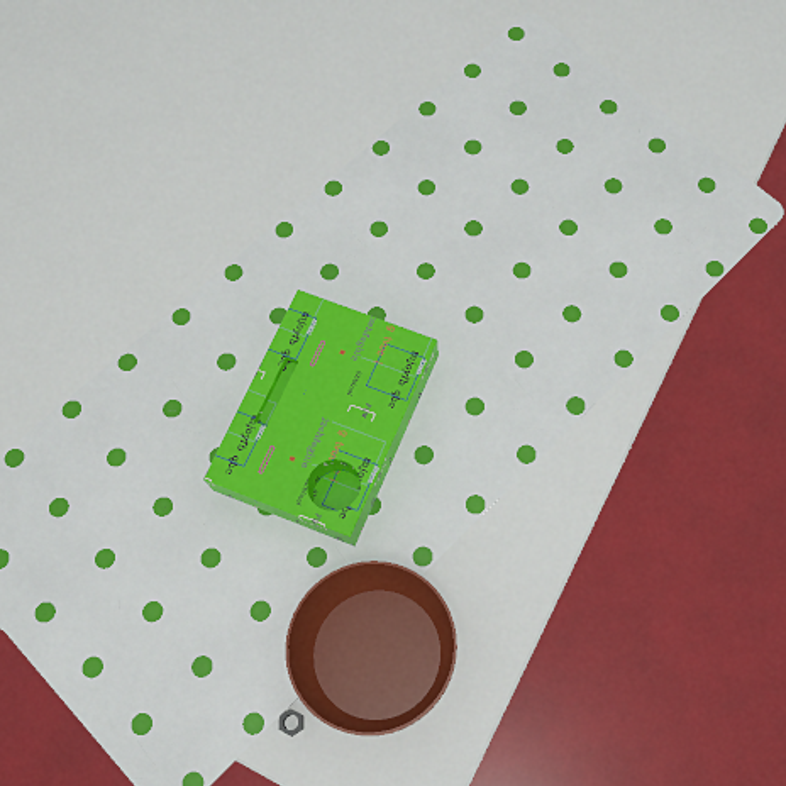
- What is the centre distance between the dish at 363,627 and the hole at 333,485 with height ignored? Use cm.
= 10
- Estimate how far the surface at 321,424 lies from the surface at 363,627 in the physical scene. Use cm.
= 12
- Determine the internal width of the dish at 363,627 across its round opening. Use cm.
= 9
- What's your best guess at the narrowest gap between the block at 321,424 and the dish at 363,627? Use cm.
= 2
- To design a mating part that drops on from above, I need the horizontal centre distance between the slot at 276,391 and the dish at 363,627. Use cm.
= 17
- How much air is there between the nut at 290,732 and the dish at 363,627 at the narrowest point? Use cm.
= 1
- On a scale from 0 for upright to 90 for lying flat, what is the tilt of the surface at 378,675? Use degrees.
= 90
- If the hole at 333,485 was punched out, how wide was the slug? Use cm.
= 3
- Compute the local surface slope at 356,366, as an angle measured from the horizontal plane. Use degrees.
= 0
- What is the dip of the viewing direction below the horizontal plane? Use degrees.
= 69
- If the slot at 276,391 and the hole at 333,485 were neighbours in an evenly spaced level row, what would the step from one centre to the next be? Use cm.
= 7
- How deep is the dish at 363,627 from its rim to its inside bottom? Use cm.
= 4
